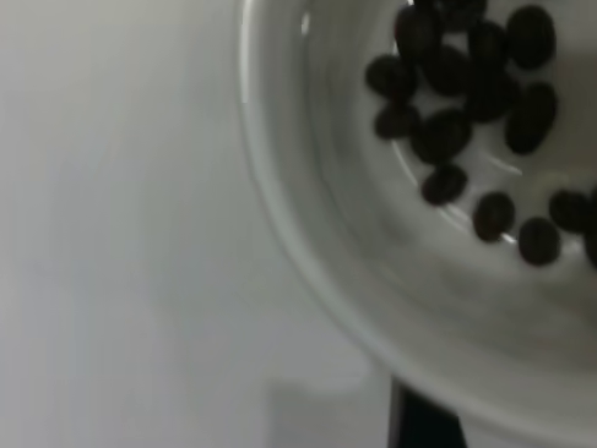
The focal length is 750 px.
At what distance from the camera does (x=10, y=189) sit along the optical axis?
0.203 meters

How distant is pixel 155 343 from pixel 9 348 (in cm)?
4.4

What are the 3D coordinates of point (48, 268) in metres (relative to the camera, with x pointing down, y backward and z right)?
(0.012, -0.203, -0.068)

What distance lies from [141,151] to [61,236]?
33 mm

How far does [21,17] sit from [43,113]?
2.5 cm

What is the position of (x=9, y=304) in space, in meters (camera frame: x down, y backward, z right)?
(0.022, -0.208, -0.080)

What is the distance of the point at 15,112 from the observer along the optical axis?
20.0cm

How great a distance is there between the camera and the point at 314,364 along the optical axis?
7.29 inches

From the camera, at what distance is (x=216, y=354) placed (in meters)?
0.194

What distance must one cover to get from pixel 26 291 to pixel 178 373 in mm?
49

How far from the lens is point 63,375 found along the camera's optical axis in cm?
20.6

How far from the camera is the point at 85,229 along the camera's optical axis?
19.9cm

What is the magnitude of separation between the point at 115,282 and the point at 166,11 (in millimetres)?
71

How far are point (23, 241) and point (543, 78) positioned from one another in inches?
5.43

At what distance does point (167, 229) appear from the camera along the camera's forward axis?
7.60 inches

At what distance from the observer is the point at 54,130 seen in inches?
7.78

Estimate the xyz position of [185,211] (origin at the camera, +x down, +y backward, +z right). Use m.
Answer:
(-0.003, -0.191, -0.029)

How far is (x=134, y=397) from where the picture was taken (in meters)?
0.201
